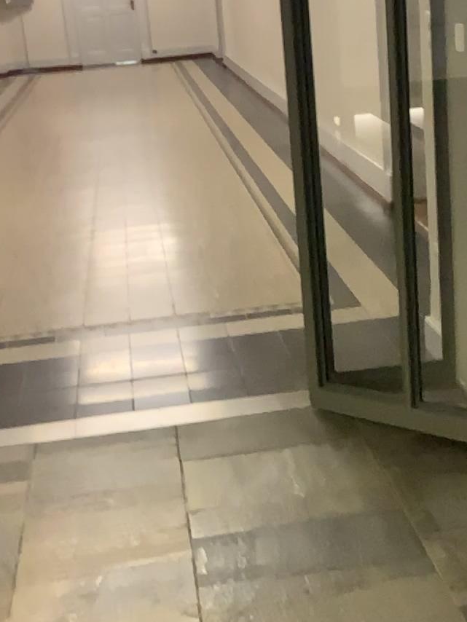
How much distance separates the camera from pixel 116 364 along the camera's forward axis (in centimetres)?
456

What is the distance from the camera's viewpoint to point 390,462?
3.48 meters

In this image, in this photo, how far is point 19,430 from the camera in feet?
13.1

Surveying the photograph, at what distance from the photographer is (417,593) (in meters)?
2.75

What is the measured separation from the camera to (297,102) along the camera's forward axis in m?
3.55

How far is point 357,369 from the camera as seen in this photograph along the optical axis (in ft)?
13.3

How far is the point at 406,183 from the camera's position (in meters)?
3.42

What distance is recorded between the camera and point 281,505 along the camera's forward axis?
10.7 ft
